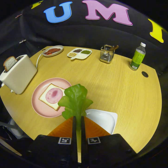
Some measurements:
depth reading for the toaster located at column 20, row 74:
0.306 metres
distance camera to the pink plate located at column 40, row 107:
0.279 metres
nearest pick (the white tray located at column 104, row 119, the green-labelled bottle located at column 138, row 58):
the white tray
pixel column 32, row 82 depth estimate:
0.390 metres
distance from camera to pixel column 59, row 31:
0.534 metres
pixel column 18, row 76 vs pixel column 89, row 127 nearer camera:
pixel column 89, row 127
range to pixel column 126, row 69:
0.394 metres
range to pixel column 127, row 128:
0.205 metres
